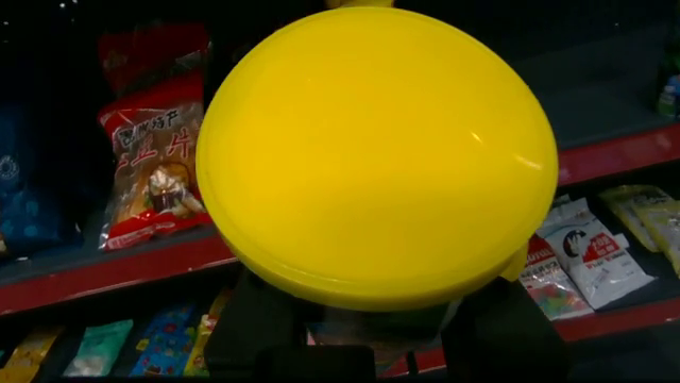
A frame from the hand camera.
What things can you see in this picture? Yellow round object, snack bags, shelves, dark gripper
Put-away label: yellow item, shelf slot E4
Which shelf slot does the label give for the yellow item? Slot E4
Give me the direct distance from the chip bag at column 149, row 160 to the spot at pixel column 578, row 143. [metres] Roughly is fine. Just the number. 0.57
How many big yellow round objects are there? One
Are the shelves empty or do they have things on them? The shelves have packaged goods on them.
